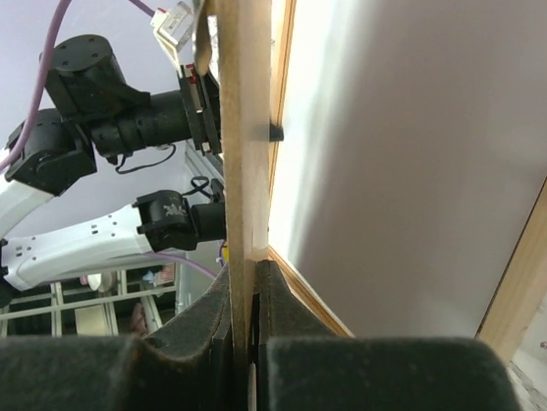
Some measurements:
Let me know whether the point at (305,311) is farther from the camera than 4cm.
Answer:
Yes
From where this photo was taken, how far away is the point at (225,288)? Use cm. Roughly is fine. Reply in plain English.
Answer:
From where the picture was taken, the point at (225,288) is about 11cm away.
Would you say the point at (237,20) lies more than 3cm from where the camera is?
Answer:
Yes
